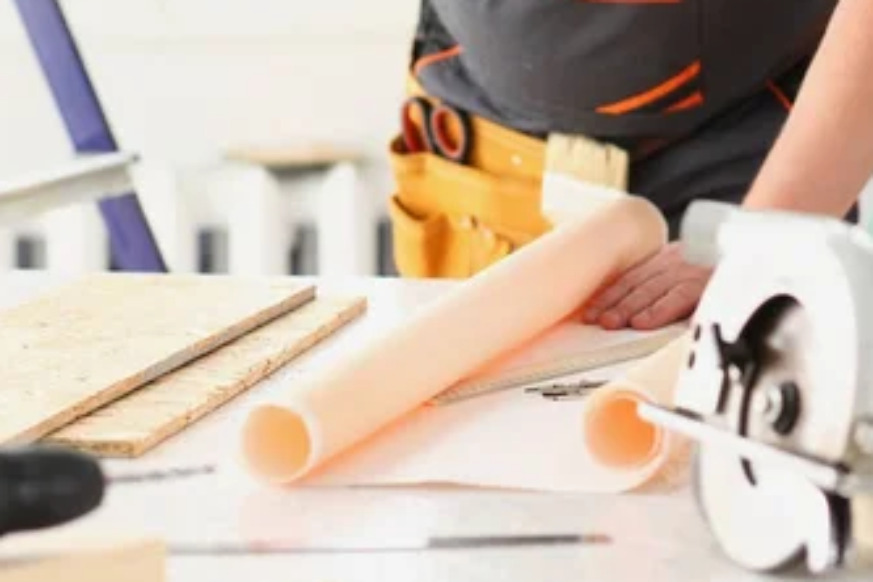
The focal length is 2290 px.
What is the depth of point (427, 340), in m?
1.473
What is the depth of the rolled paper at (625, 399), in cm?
128.9
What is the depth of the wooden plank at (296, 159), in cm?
334.8
